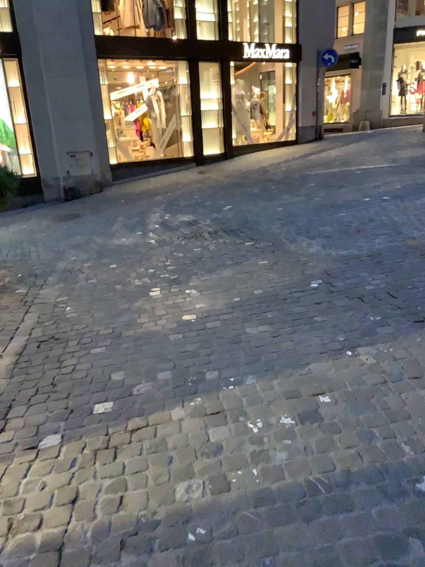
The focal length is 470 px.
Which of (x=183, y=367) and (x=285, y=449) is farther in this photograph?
(x=183, y=367)

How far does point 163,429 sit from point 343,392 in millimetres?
870

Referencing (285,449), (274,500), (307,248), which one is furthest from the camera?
(307,248)

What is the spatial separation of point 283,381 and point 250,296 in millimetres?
1315

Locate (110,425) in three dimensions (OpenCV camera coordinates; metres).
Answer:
(-0.48, 0.71, 2.25)

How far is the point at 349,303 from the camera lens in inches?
130

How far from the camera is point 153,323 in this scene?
3.43m

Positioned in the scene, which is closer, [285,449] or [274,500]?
[274,500]

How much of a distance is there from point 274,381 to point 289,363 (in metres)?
0.21

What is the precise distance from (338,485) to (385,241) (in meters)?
3.38

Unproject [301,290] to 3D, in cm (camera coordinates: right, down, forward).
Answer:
(70, 10, 370)

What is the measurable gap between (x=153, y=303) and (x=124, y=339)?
0.65 meters

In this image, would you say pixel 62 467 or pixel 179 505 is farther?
pixel 62 467

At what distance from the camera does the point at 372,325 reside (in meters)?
2.93

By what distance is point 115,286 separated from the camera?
4418 mm

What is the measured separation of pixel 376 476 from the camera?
5.63 feet

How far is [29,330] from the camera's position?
142 inches

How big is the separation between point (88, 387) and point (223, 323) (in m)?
1.04

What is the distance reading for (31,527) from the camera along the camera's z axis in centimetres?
169

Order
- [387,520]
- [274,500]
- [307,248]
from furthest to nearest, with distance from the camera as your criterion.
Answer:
[307,248] → [274,500] → [387,520]

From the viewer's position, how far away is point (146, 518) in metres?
1.66

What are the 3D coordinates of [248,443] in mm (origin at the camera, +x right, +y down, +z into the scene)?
(154, 700, 1995)

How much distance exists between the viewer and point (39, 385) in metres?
2.73
